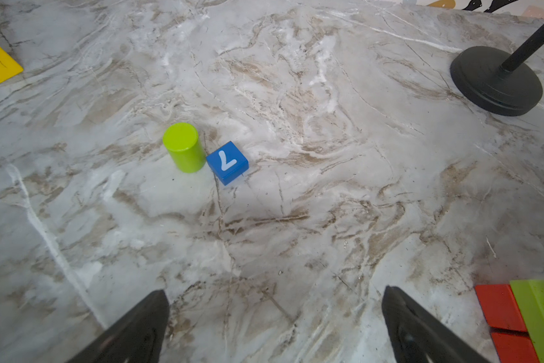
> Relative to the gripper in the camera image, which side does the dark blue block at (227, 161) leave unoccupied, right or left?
right
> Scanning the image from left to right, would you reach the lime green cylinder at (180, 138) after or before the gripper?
before
